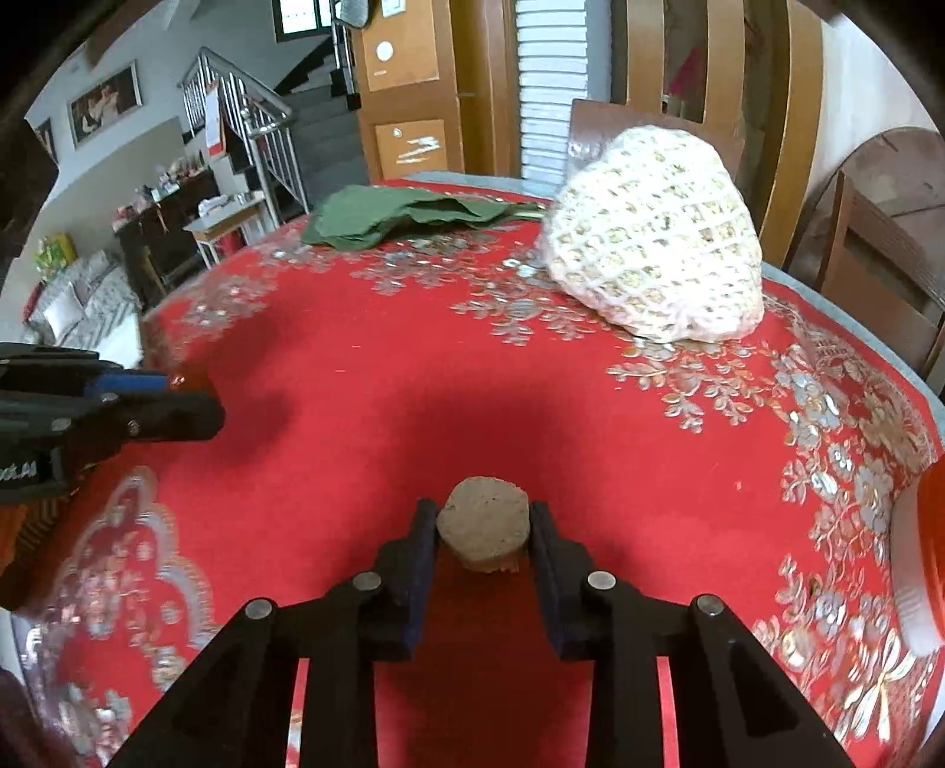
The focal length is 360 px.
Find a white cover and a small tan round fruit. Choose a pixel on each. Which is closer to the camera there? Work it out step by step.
White cover: at (651, 238), depth ≈ 16.3 cm
Small tan round fruit: at (484, 518), depth ≈ 11.0 cm
Compare the depths: 11.0 < 16.3
Answer: small tan round fruit
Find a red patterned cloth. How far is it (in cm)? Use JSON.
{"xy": [746, 470], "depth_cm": 14.1}
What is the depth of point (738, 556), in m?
0.117
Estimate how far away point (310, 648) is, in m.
0.061
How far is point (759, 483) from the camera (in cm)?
13.6
